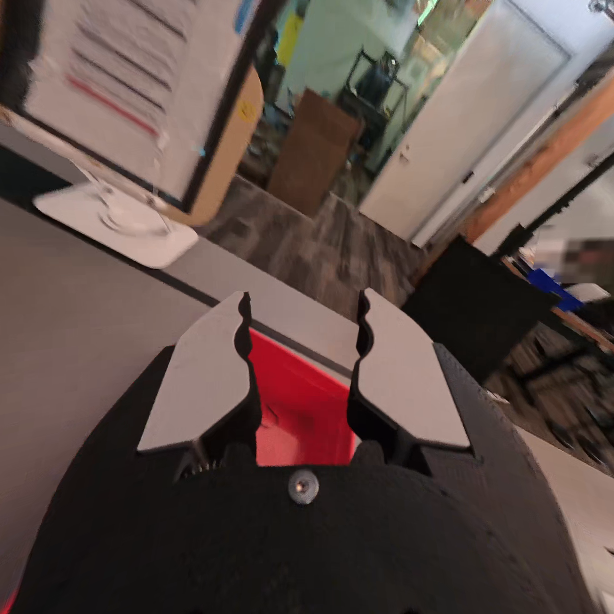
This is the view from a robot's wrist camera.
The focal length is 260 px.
Is point column 490, row 324 nearer to the camera than point column 90, row 52, or the other way round?
(A) point column 490, row 324
(B) point column 90, row 52
Answer: (B)
What's the camera depth reading for point column 586, row 149?
(A) 1350 centimetres
(B) 342 centimetres
(C) 679 centimetres
Answer: (B)
Work out how far point column 556, row 459 is from the camera's viewpoint.
(A) 120 centimetres
(B) 185 centimetres
(C) 77 centimetres
(D) 50 centimetres
Answer: (C)
Please tell me the depth of point column 285, row 344 as seen from the camera.
(A) 34 centimetres
(B) 51 centimetres
(C) 76 centimetres
(D) 22 centimetres
Answer: (B)
